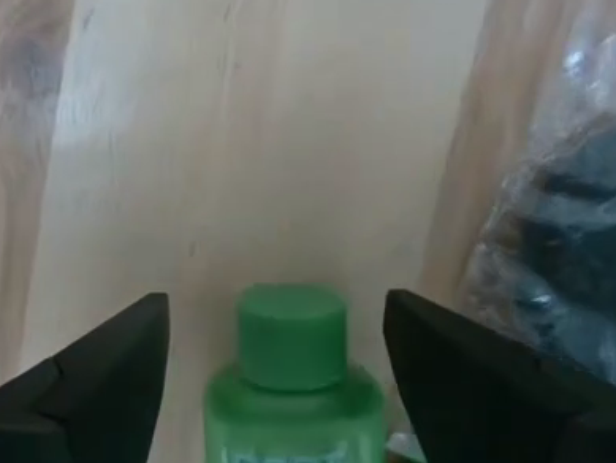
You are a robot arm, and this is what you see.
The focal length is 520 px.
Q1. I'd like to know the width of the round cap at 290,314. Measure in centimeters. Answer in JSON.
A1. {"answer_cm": 2.1}

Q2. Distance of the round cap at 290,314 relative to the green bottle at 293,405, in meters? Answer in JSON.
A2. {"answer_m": 0.017}

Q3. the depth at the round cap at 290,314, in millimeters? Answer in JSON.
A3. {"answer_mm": 100}

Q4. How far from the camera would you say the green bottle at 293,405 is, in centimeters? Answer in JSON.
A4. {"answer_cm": 9.6}

